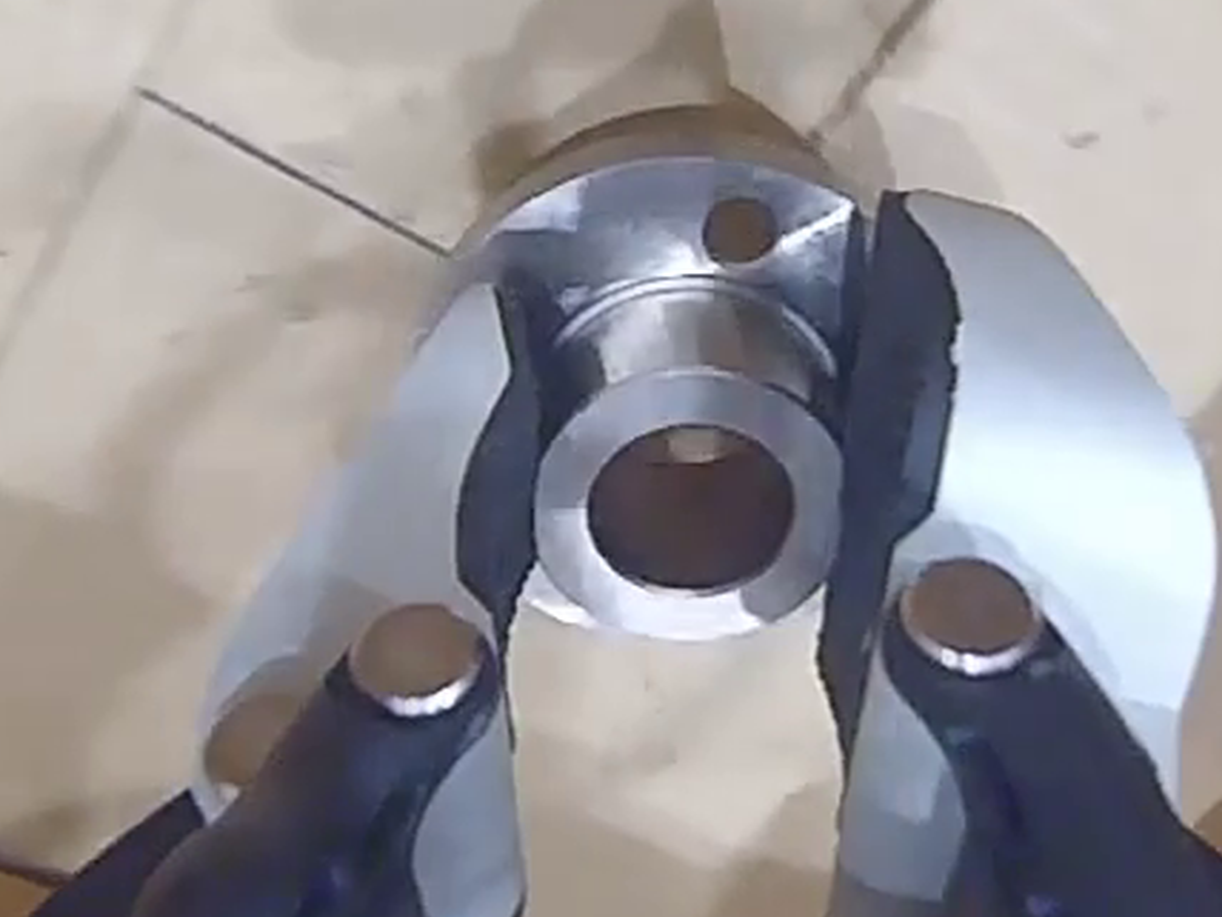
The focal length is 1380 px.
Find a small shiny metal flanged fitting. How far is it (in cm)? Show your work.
Location: (675, 529)
Edge pixels: (655, 112), (655, 638)
Size in the image = 638 - 112 = 526 px
True size ≈ 4.9 cm
Depth = focal length · true size / size in the image = 1380 · 4.9 / 526 = 12.9 cm
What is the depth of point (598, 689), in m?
0.19
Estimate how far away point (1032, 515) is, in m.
0.10
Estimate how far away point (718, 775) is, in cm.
19.8
